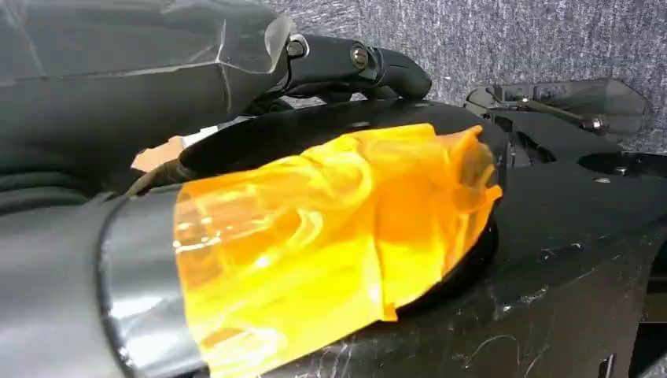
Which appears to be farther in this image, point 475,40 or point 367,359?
point 475,40

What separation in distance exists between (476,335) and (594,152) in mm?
147

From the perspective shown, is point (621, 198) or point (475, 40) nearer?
point (621, 198)

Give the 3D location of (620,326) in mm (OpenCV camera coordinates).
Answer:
(91, 44, 108)

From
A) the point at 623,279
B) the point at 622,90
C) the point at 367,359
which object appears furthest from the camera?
the point at 622,90

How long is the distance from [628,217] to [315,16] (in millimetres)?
488

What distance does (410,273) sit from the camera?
2.66 inches

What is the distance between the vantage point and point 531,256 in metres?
0.09

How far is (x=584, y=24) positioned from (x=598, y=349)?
1.173ft

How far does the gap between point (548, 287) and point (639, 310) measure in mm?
55

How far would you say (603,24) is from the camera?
12.92 inches

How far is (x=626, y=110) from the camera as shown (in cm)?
33.9

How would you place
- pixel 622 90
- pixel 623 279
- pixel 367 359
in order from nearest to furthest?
pixel 367 359 → pixel 623 279 → pixel 622 90

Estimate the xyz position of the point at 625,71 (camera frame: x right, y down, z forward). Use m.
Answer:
(0.288, -0.120, 0.335)

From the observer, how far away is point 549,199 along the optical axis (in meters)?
0.12

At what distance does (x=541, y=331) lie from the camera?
3.49 inches

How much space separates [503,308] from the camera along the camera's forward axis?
0.08 m

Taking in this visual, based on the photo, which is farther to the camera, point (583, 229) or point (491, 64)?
point (491, 64)

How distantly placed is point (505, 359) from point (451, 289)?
0.084 feet

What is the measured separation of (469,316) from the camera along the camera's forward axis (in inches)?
3.08

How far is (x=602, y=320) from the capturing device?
102mm

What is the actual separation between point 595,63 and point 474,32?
0.13 m

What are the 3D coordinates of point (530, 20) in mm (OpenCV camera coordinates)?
(205, -183, 358)
